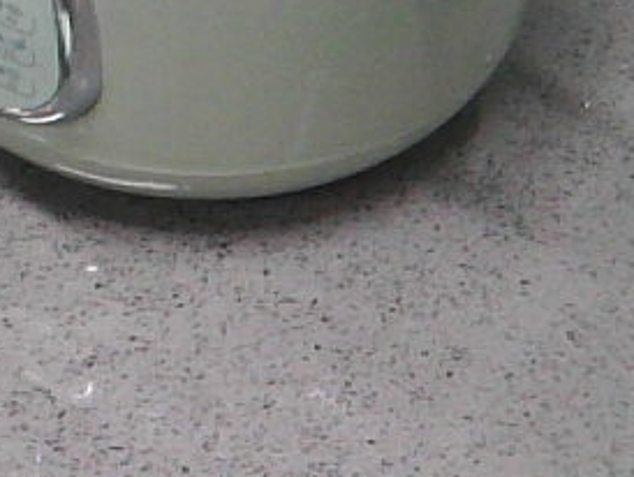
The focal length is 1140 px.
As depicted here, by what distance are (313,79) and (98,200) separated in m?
0.098

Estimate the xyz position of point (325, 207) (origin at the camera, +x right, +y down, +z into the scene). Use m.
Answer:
(0.003, -0.011, 0.412)

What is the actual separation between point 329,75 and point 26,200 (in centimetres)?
12.0

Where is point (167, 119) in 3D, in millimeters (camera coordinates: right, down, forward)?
(-45, -36, 348)

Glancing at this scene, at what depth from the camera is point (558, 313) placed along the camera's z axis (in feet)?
1.298

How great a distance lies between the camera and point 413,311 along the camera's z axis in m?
0.388

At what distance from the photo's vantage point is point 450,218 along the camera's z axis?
1.368 feet

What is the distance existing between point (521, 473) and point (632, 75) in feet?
0.632

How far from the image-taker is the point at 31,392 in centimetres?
34.7

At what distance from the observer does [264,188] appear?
38.1 cm

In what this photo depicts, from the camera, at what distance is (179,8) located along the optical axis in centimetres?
31.8

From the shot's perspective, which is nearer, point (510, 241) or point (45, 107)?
point (45, 107)

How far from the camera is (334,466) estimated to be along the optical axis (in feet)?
1.135

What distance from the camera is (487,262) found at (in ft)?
1.331

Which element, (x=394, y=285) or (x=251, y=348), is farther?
(x=394, y=285)

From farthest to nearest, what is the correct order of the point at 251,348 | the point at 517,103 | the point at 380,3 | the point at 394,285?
the point at 517,103
the point at 394,285
the point at 251,348
the point at 380,3

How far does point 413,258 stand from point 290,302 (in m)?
0.048

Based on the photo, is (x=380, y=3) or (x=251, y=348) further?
(x=251, y=348)

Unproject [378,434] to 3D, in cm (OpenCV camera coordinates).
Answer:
(1.9, 6.1, 35.6)

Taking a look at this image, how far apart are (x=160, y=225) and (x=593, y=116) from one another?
17.5cm

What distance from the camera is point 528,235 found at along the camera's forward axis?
1.368ft

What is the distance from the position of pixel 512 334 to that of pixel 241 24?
0.140 m

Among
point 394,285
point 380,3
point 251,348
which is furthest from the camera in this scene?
point 394,285
